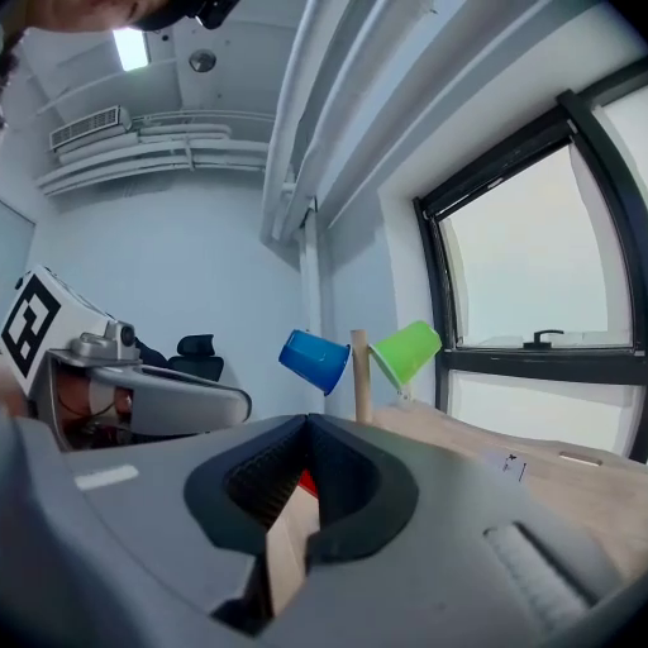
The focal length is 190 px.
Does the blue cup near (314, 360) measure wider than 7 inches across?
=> No
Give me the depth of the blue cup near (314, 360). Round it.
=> 9 inches
